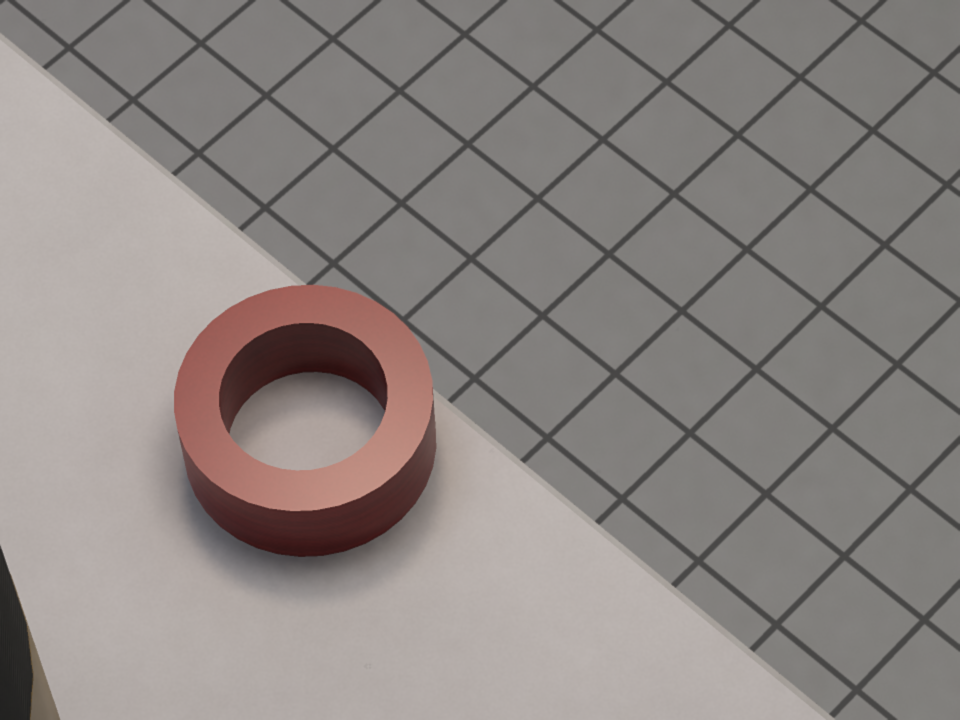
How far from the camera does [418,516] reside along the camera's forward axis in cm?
61.1

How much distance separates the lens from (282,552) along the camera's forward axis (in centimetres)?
60.6

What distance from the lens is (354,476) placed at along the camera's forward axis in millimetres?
594

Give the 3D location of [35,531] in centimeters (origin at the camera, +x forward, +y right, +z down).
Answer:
(61.1, -8.5, 3.3)

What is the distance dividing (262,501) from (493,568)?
0.153 feet

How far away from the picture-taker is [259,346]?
0.613 m

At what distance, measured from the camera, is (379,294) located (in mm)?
1593

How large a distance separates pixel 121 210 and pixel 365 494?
94 millimetres

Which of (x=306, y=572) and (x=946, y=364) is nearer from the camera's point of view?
(x=306, y=572)

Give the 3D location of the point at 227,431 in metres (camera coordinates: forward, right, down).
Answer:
(0.618, -0.049, 0.014)

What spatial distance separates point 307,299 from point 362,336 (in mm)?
14

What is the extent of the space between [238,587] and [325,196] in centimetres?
102.8

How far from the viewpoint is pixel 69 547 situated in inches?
23.97

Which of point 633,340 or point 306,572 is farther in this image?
point 633,340

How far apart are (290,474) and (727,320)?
3.282 ft

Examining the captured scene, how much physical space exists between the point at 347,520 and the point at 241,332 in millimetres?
43

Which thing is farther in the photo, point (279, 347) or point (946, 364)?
point (946, 364)

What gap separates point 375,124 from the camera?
1.645 m

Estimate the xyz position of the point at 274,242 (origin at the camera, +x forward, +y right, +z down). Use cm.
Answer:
(161.0, -10.4, -5.9)

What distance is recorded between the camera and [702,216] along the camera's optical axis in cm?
161.2

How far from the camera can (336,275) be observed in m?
1.599
